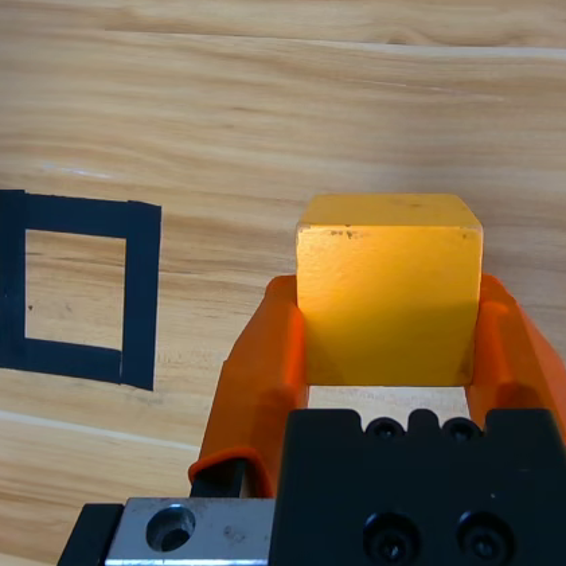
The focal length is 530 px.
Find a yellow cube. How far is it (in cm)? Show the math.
Location: (387, 261)
Edges: (297, 289), (479, 289)
Apparent span = 479 − 297 = 182 px
True span ≈ 4.3 cm
Distance from the camera = focal length × true span ÷ apparent span = 530 × 4.3 ÷ 182 = 12.5 cm
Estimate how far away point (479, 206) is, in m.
0.251
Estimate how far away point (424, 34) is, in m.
0.245
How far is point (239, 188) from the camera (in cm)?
26.9
